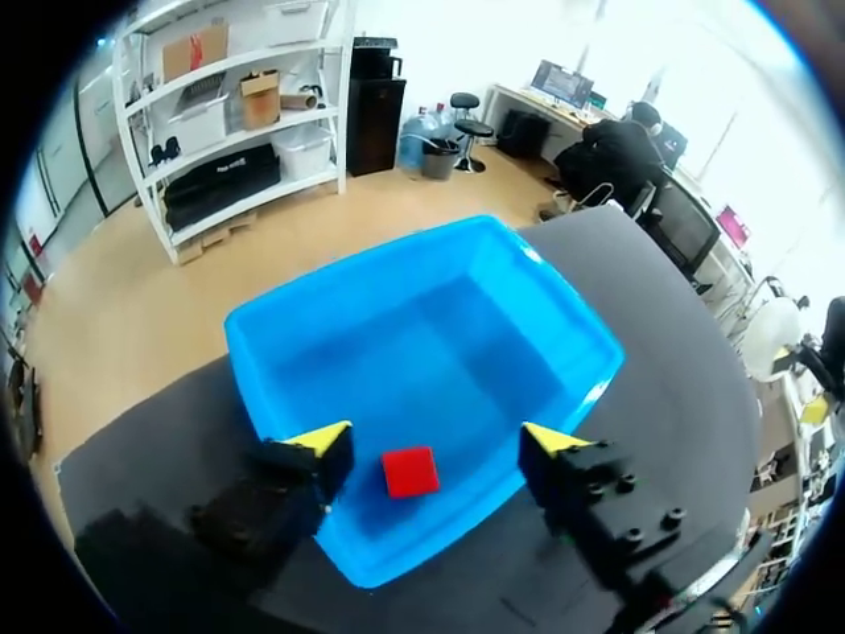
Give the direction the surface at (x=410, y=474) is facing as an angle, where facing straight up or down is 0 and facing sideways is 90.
2 degrees
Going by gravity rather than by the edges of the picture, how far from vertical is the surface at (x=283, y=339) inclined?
4 degrees
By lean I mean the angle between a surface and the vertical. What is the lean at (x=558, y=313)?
3 degrees
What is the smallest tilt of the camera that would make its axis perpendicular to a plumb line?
55 degrees
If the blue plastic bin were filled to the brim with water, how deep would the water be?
7.0 cm
